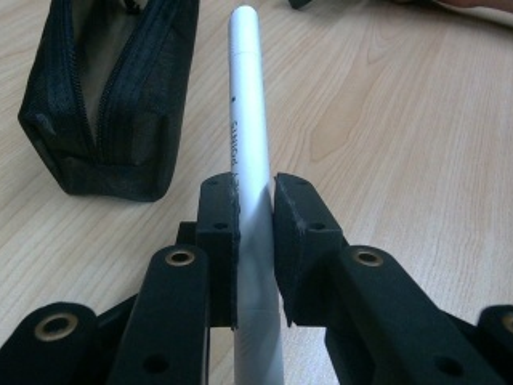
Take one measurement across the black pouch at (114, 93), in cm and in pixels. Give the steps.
True size ≈ 6.4 cm
Edges: (30, 81), (183, 104)
Size in pixels = √((183 - 30)² + (104 - 81)²) = 155 px
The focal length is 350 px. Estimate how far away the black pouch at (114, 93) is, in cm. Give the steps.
Distance from the camera = focal length · true size / size in pixels = 350 · 6.4 / 155 = 14.5 cm
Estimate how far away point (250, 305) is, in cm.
9.1
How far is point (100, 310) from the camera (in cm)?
15.2
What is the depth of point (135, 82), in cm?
14.3
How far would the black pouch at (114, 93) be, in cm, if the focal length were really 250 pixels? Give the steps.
Distance from the camera = focal length · true size / size in pixels = 250 · 6.4 / 155 = 10.3 cm
